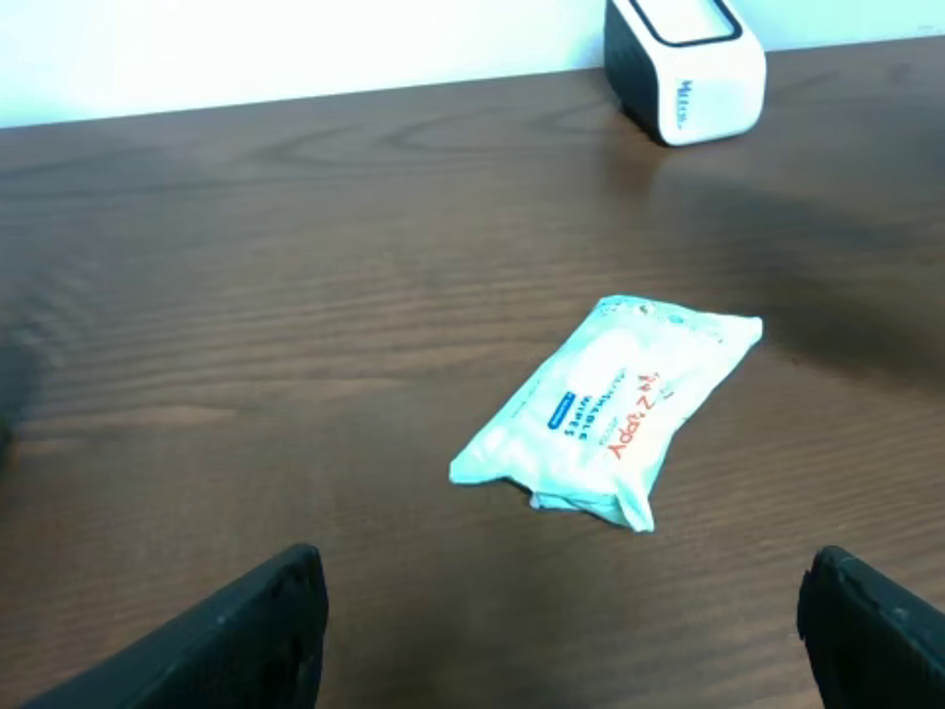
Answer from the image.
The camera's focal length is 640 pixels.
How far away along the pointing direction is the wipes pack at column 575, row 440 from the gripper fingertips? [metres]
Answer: Approximately 0.135m.
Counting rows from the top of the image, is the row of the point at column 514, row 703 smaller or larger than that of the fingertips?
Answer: Larger.
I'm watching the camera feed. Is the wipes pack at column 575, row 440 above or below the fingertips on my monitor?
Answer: Above.
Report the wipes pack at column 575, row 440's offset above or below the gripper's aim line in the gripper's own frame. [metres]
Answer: 0.064m down.
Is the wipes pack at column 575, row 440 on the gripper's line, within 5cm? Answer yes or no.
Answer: No.
